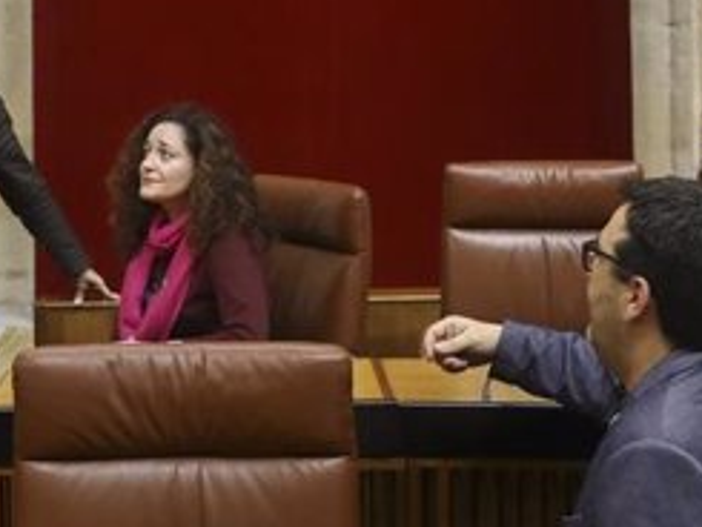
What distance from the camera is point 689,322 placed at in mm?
1883

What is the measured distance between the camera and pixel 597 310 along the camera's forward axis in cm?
198

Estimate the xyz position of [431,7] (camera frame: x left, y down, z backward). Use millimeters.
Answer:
(-324, -1037, -6974)

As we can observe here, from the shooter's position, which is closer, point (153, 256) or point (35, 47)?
point (153, 256)

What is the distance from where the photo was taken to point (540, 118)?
703 centimetres

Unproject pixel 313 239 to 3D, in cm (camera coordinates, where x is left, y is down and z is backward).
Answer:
(8, -5, -376)

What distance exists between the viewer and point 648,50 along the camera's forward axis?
7091 mm

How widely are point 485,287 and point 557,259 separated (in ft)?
0.61

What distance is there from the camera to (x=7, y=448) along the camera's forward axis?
9.28ft

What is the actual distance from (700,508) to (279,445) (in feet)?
2.31

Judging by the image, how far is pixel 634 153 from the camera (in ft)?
23.4

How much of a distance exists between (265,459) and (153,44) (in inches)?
192

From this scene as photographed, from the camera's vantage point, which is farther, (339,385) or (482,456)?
(482,456)

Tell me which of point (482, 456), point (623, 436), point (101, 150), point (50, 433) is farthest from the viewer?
point (101, 150)

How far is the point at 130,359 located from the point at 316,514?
1.01 feet

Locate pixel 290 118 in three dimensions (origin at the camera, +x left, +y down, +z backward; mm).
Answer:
(243, -584, -6952)

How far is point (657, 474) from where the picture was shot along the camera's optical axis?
167 centimetres

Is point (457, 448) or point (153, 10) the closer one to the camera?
point (457, 448)

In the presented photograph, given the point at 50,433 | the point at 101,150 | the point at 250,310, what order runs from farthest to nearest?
the point at 101,150 > the point at 250,310 > the point at 50,433

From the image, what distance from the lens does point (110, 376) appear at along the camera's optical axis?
2195 mm

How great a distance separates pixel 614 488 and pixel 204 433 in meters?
0.68

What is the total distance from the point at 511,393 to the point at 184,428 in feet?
2.78

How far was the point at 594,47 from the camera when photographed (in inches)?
277
